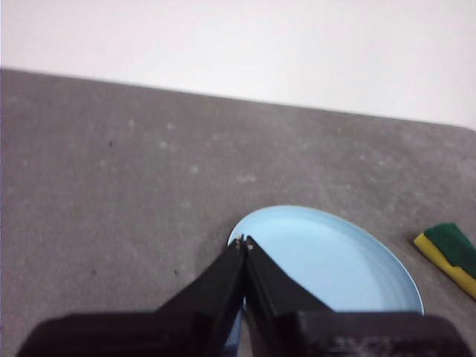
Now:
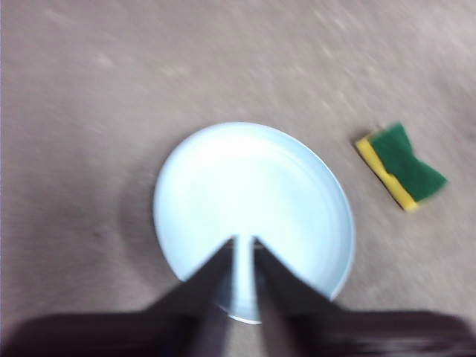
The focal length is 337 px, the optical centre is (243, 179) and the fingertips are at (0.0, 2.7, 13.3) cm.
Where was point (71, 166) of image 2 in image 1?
[164, 225]
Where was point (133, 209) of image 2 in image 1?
[207, 260]
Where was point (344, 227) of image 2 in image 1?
[413, 304]
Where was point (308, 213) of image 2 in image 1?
[371, 287]
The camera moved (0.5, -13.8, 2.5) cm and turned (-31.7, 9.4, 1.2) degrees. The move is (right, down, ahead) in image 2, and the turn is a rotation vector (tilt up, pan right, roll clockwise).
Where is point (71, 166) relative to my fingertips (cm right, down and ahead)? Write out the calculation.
Match in image 1: (164, 225)
Lens distortion: small
Corrected for the turn = (164, 225) rotated by (31.7, -9.4, -1.2) degrees = (91, 29)
Parallax in y = 29 - 166 = -137 px
Pixels from centre = 29 - 179 = -150 px
Depth = (focal length * move down - pixels from centre * move ahead) / parallax = (337 * (-13.8) - (-150) * 2.5) / (-137) = (-4650.6 - (-375)) / (-137) = -4275.6 / (-137) = 31.2 cm
Right of the camera = (x - centre x) * depth / focal length = (71 - 243) * 31.2 / 337 = -15.9 cm
Down from the camera = (y - centre y) * depth / focal length = (166 - 179) * 31.2 / 337 = -1.2 cm
Offset = (right, down, depth) - fingertips = (-15.9, -1.2, 31.2) - (0.0, 2.7, 13.3) = (-15.9, -3.9, 17.9) cm
Would the fingertips close on that exact spot? no
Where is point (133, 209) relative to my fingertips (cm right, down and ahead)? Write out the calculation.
Match in image 1: (207, 260)
Lens distortion: small
Corrected for the turn = (207, 260) rotated by (31.7, -9.4, -1.2) degrees = (146, 69)
Parallax in y = 69 - 209 = -140 px
Pixels from centre = 69 - 179 = -110 px
Depth = (focal length * move down - pixels from centre * move ahead) / parallax = (337 * (-13.8) - (-110) * 2.5) / (-140) = (-4650.6 - (-275)) / (-140) = -4375.6 / (-140) = 31.3 cm
Right of the camera = (x - centre x) * depth / focal length = (133 - 243) * 31.3 / 337 = -10.2 cm
Down from the camera = (y - centre y) * depth / focal length = (209 - 179) * 31.3 / 337 = 2.8 cm
Offset = (right, down, depth) - fingertips = (-10.2, 2.8, 31.3) - (0.0, 2.7, 13.3) = (-10.2, 0.1, 18.0) cm
Would the fingertips close on that exact spot? no
